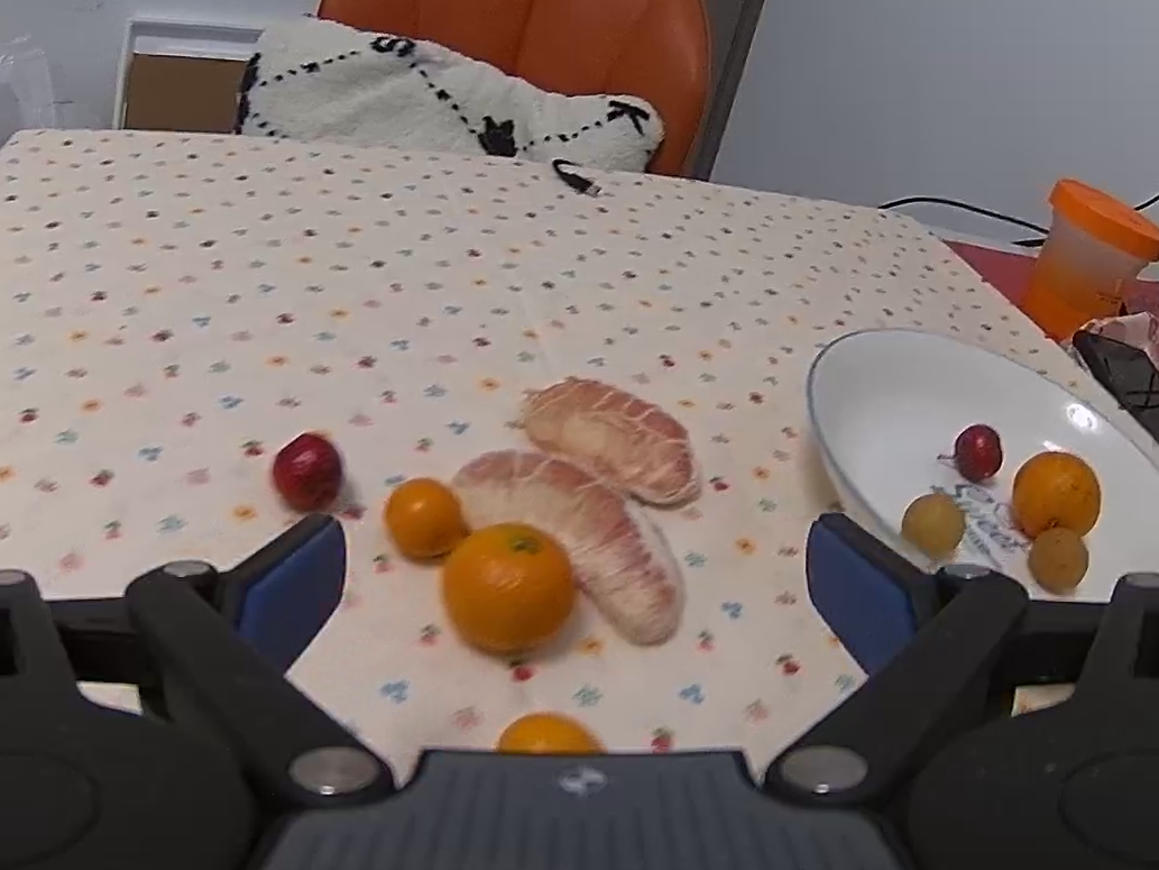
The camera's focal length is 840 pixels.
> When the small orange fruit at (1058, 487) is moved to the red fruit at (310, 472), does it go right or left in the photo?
left
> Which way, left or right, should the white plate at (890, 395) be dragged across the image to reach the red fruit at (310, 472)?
left
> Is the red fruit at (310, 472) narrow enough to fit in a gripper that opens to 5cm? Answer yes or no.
yes
